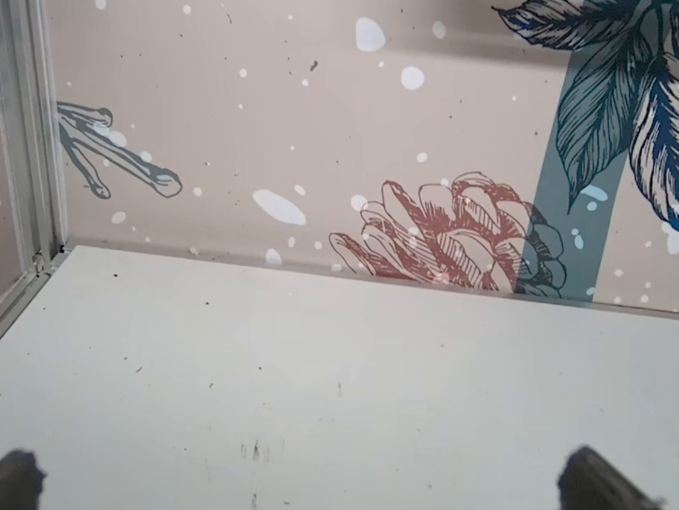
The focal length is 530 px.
The depth of pixel <431, 134> is 56.8 cm.
The distance separating pixel <232, 396> and pixel <222, 7> is roughly 34.0 cm.
The direct distance between pixel <289, 422> and pixel <101, 283> works out to 24.2 cm.
The Euclidean distance from pixel <596, 405> to pixel <200, 233> measures 42.4 cm.
